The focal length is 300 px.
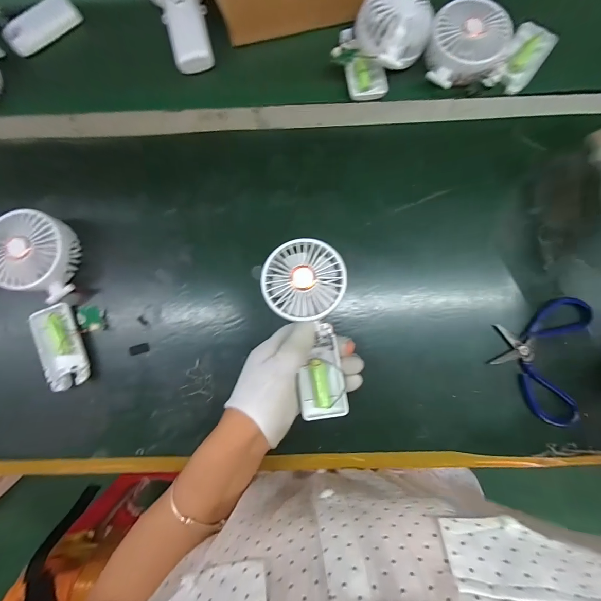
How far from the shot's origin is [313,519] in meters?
0.230

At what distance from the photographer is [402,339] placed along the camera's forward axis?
1.161 feet

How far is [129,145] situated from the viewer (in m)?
0.355

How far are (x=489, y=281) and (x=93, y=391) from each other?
484mm

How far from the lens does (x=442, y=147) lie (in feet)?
1.203

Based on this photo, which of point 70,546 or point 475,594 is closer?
point 475,594

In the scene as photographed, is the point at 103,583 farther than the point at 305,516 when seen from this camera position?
Yes

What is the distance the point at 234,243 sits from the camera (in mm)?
374

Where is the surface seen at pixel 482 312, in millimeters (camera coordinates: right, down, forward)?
(211, 13, 351)

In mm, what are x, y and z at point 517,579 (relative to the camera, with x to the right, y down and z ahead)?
(129, 165, 179)

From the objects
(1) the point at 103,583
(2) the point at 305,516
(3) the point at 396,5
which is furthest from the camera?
(3) the point at 396,5

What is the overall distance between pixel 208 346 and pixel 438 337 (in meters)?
0.270

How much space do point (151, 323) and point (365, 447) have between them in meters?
0.288

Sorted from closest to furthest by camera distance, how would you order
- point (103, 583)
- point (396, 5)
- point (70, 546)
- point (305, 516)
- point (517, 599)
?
point (517, 599) < point (305, 516) < point (103, 583) < point (396, 5) < point (70, 546)

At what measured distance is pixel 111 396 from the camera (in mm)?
354

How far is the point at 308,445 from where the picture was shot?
34.1 cm

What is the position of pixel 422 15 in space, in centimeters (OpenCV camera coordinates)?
(14.1, -32.8, 34.8)

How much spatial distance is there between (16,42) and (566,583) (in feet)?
2.486

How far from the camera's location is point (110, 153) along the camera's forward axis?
357 mm

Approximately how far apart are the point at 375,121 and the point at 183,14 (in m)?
0.274

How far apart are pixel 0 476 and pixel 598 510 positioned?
171.0cm

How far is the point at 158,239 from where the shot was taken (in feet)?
1.209

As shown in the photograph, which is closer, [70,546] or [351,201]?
[351,201]
